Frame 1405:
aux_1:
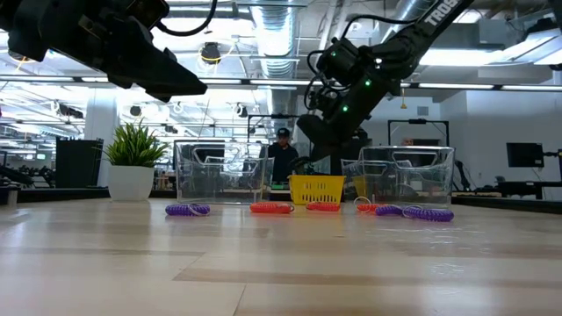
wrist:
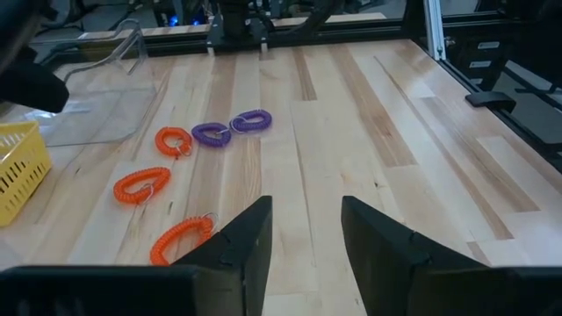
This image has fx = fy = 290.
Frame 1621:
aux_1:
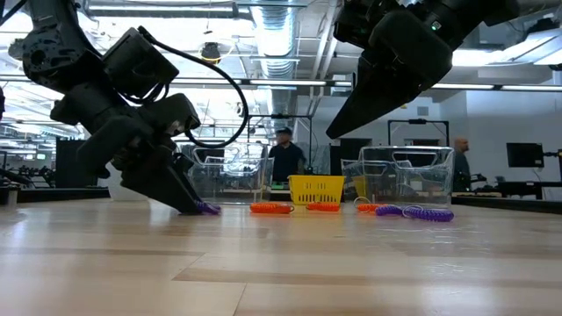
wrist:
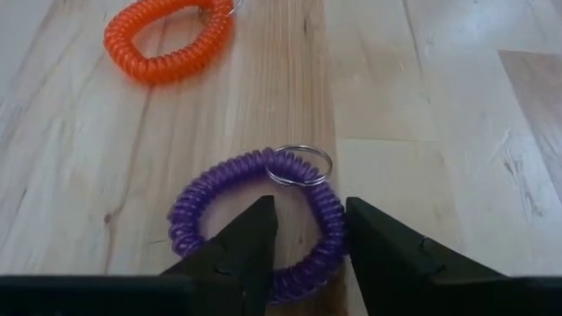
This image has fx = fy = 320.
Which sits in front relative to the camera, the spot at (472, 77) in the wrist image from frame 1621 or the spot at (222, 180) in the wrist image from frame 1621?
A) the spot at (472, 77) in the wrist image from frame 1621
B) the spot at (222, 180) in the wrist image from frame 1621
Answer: B
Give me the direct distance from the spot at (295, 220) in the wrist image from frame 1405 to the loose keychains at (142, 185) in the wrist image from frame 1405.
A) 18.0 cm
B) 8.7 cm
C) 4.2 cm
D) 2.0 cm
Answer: A
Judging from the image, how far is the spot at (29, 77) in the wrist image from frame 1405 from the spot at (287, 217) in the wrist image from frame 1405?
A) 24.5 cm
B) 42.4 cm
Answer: A
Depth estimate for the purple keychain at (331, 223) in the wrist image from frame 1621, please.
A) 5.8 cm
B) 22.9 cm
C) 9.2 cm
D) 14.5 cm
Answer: C
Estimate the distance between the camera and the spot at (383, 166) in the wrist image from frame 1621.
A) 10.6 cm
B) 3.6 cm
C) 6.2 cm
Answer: A
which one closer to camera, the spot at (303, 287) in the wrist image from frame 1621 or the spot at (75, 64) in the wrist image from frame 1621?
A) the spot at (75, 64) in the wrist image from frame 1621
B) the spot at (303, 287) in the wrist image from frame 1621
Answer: B
